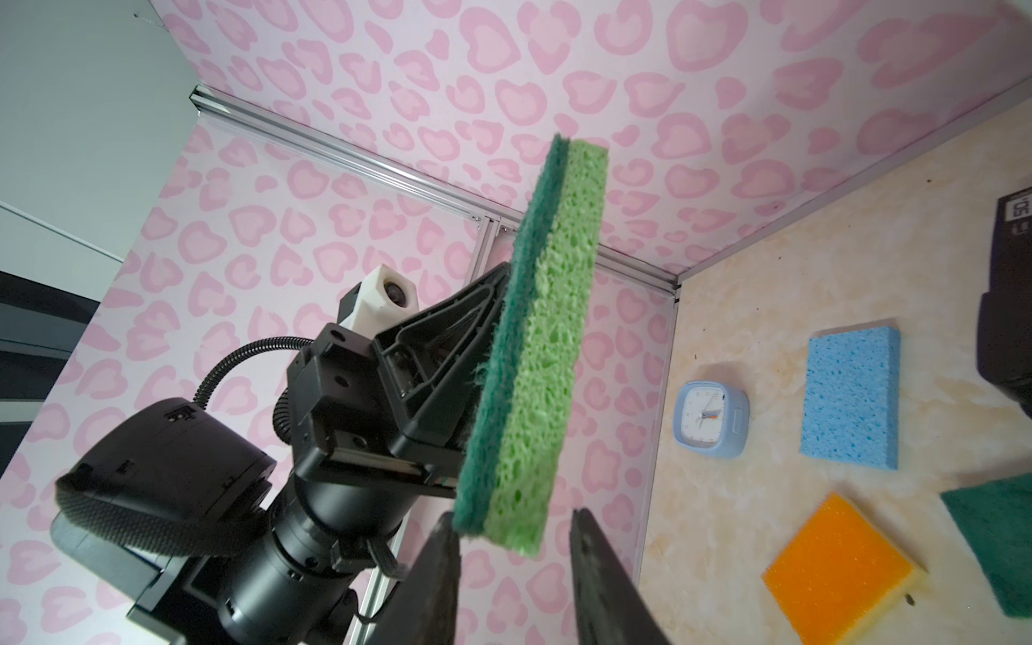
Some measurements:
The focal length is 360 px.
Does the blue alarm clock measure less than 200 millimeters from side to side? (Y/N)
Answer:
Y.
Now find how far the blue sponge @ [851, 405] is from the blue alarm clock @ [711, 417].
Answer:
154 millimeters.
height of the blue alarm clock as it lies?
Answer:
40 millimeters.
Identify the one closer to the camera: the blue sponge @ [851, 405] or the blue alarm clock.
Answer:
The blue sponge.
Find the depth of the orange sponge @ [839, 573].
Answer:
305 millimeters.
